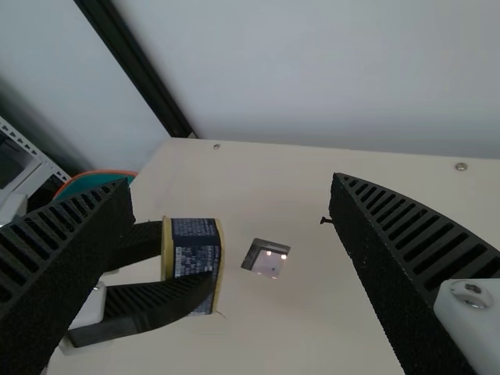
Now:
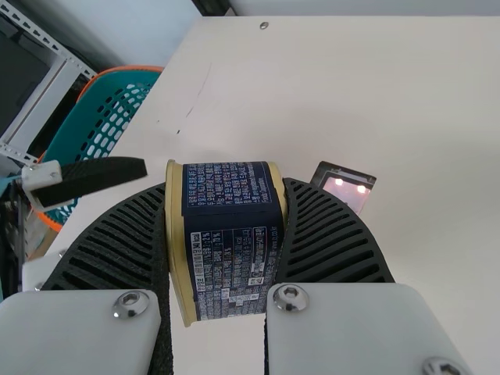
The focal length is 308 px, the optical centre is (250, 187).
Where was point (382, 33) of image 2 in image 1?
[294, 156]
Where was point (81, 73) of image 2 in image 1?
[53, 174]
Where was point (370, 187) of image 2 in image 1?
[288, 254]
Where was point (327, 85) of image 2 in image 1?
[260, 188]
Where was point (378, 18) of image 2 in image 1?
[291, 146]
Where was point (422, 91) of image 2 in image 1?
[318, 191]
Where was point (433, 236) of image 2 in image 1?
[327, 282]
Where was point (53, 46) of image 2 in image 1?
[32, 151]
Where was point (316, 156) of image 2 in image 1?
[252, 235]
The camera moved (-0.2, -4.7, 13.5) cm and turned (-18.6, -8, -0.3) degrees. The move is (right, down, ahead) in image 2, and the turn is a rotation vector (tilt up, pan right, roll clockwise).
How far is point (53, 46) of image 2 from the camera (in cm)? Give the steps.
In image 1: (32, 151)
Lens distortion: small
Corrected for the turn = (32, 151) rotated by (18.6, 8, 0.3) degrees = (75, 49)
Parallax in x = 75 - 53 = 22 px
Pixels from centre = 75 - 250 = -175 px
Depth = (focal length * move right - pixels from centre * move ahead) / parallax = (308 * (-0.2) - (-175) * 13.5) / 22 = (-61.6 - (-2362.5)) / 22 = 2300.9 / 22 = 104.6 cm
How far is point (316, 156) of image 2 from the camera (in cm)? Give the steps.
In image 1: (252, 235)
Lens distortion: small
Corrected for the turn = (252, 235) rotated by (18.6, 8, 0.3) degrees = (296, 134)
Parallax in y = 134 - 156 = -22 px
Pixels from centre = 134 - 187 = -53 px
Depth = (focal length * move down - pixels from centre * move ahead) / parallax = (308 * (-4.7) - (-53) * 13.5) / (-22) = (-1447.6 - (-715.5)) / (-22) = -732.1 / (-22) = 33.3 cm
